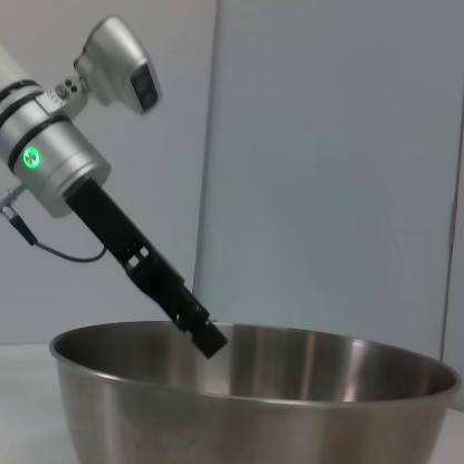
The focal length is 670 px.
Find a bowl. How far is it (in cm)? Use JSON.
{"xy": [300, 433], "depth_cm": 27.5}
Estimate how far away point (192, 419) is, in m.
0.28
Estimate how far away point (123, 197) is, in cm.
90.9
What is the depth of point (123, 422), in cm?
30.0
